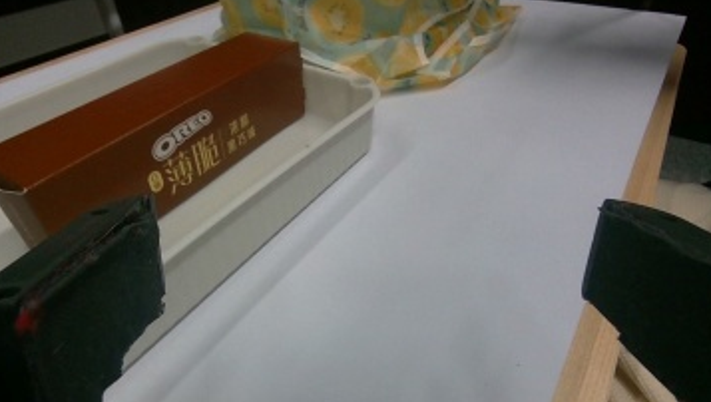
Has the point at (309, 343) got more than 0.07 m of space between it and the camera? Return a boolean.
True
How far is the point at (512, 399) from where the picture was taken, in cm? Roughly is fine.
It's 16 cm away.
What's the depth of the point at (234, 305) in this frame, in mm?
Estimated at 194 mm.
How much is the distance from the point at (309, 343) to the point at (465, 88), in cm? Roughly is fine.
26 cm or so.
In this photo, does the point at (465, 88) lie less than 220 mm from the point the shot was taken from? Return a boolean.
False
